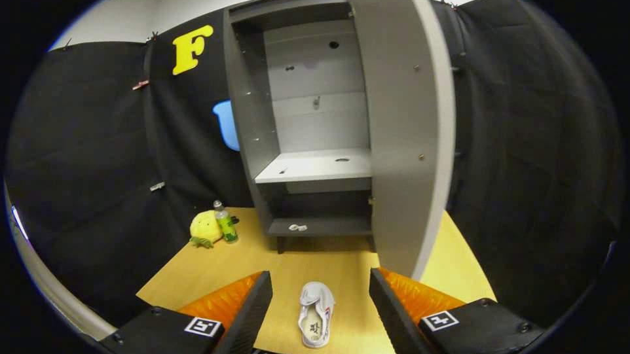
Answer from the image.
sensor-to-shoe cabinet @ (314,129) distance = 30 in
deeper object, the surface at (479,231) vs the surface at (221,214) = the surface at (479,231)
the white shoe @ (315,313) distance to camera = 17 in
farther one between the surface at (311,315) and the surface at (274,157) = the surface at (274,157)
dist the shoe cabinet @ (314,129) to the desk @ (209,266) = 27 in
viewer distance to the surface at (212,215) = 31 in
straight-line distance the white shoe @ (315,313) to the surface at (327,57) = 34 in
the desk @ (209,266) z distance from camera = 25 in
